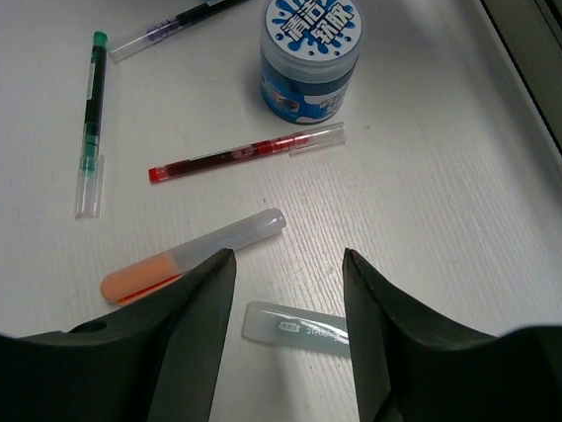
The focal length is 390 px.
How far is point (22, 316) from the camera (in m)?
0.233
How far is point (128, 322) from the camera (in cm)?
7.9
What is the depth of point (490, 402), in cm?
4.1
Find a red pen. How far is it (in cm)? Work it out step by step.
Pixel: (329, 135)
Edge pixels: (149, 174), (343, 132)
Size in the image = √((343 − 149)² + (174 − 132)²) = 198 px
Actual size ≈ 14.0 cm
Distance = focal length × actual size ÷ size in the image = 390 × 14.0 ÷ 198 = 27.6 cm
